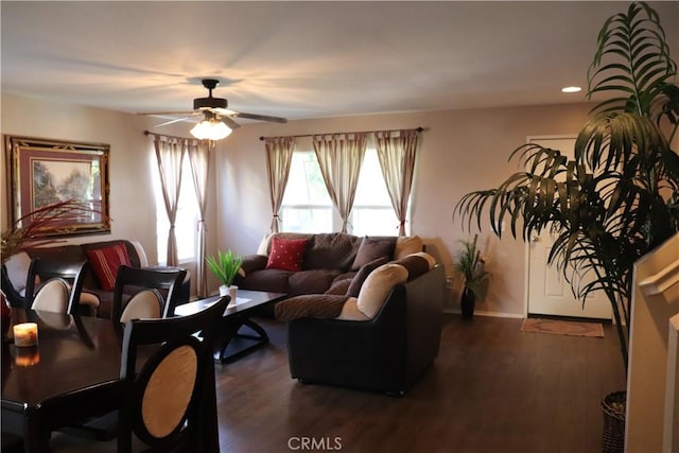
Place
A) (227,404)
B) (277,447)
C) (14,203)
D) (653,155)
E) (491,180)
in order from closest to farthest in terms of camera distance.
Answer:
1. (653,155)
2. (277,447)
3. (227,404)
4. (14,203)
5. (491,180)

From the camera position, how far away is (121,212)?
595 centimetres

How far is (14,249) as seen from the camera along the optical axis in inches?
85.4

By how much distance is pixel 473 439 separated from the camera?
2977 mm

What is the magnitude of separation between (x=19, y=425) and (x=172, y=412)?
462 millimetres

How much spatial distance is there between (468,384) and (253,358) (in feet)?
5.92

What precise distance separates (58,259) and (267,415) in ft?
9.37

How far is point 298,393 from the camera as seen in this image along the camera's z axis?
3646 millimetres

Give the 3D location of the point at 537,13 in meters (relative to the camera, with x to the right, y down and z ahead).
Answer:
(1.03, -1.11, 2.70)

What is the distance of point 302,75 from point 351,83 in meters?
0.51

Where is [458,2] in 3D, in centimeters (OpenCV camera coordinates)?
(59, -110, 255)

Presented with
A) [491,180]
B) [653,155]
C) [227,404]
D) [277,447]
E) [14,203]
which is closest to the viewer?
[653,155]

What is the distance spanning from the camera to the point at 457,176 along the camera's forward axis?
6047 millimetres

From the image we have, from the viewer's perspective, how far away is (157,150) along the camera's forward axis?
6.22m

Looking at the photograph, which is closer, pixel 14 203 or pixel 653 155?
pixel 653 155

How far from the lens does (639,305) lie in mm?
2164

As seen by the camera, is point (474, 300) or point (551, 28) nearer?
point (551, 28)

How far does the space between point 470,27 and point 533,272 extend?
12.1ft

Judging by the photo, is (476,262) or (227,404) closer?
(227,404)

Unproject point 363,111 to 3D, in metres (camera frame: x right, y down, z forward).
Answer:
(0.29, -1.38, 6.23)

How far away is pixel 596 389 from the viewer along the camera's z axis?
12.2ft

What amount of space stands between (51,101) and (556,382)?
207 inches

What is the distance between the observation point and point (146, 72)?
3.94m
